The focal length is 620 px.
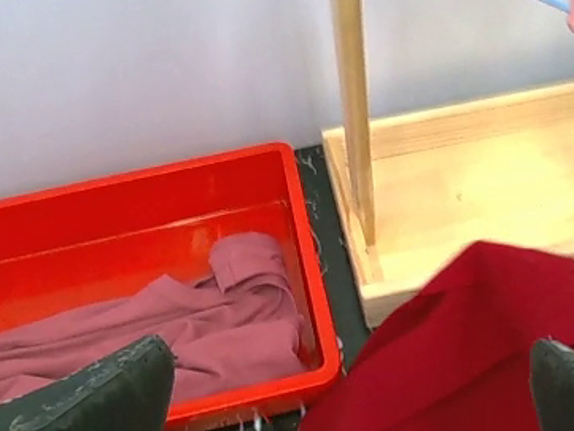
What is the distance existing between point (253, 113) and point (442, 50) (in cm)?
22.7

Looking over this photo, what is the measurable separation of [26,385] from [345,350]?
0.980 feet

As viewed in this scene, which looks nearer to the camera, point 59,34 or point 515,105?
point 59,34

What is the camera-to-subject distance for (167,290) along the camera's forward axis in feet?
2.04

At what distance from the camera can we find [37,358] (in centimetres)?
61.9

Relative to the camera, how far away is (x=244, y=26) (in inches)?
25.65

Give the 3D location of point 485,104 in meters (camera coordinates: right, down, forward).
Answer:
(0.230, -0.128, 0.709)

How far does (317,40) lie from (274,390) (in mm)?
375

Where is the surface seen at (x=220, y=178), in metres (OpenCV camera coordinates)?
(-0.070, -0.038, 0.689)

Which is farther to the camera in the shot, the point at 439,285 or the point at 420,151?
the point at 420,151

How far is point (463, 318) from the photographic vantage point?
0.38 m

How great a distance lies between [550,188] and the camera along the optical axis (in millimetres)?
668

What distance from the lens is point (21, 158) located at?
736 mm

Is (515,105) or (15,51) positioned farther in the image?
(515,105)

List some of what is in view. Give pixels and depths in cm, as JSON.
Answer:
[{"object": "mauve-pink cloth", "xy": [218, 320], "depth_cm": 61.1}]

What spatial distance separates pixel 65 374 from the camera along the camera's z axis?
59.7cm

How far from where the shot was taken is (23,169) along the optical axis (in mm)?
747
